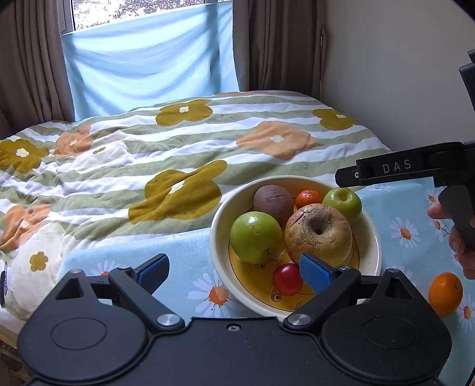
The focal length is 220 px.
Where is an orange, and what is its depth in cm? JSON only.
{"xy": [307, 197], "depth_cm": 27.4}
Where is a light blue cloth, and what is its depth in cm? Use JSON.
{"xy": [124, 66], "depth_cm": 105.4}
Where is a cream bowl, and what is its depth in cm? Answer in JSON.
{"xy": [238, 202], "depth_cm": 27.7}
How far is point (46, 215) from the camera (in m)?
0.553
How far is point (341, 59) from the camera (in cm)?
95.9
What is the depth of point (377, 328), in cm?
5.0
